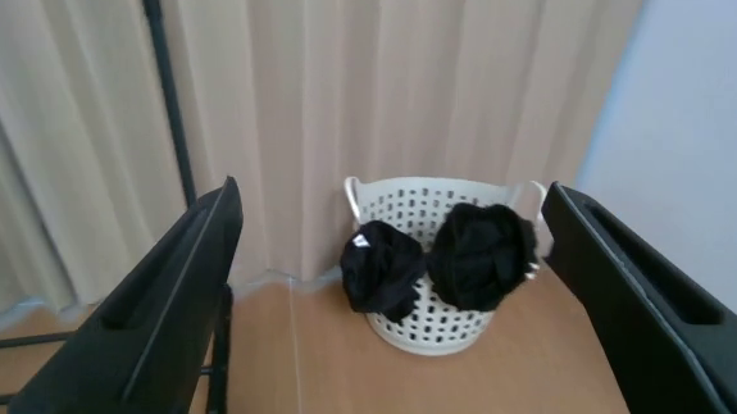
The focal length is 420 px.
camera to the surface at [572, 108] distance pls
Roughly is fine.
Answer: The camera is 109 centimeters from the surface at [572, 108].
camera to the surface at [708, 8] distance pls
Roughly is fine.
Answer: The camera is 84 centimeters from the surface at [708, 8].
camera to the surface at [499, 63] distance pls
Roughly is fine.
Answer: The camera is 99 centimeters from the surface at [499, 63].
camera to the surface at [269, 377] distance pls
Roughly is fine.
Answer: The camera is 96 centimeters from the surface at [269, 377].
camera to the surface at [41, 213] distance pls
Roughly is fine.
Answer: The camera is 92 centimeters from the surface at [41, 213].
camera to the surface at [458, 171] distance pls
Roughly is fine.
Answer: The camera is 115 centimeters from the surface at [458, 171].
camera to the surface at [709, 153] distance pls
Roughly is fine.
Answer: It's 85 centimeters away.
